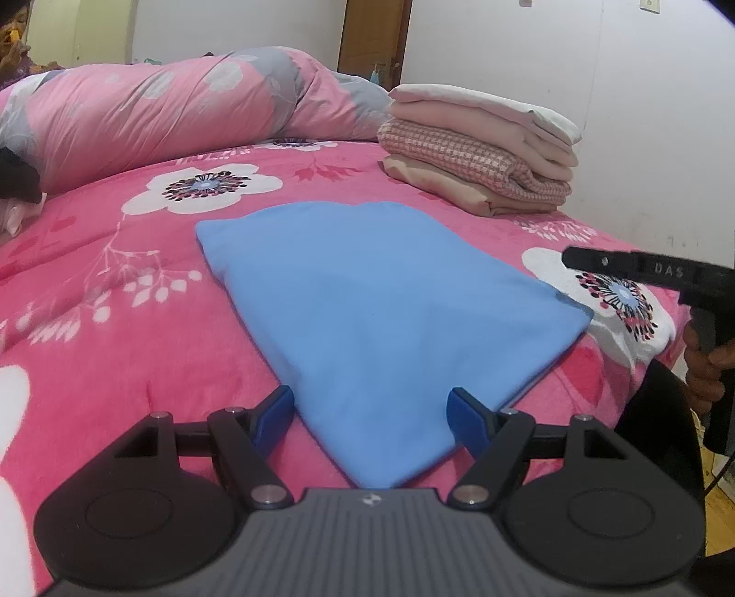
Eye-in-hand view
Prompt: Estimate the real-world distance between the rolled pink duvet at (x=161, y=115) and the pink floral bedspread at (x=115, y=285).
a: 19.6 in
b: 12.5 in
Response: a

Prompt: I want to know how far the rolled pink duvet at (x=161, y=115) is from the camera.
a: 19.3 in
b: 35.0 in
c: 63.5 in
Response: a

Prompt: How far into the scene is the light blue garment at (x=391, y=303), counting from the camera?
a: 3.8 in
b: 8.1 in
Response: b

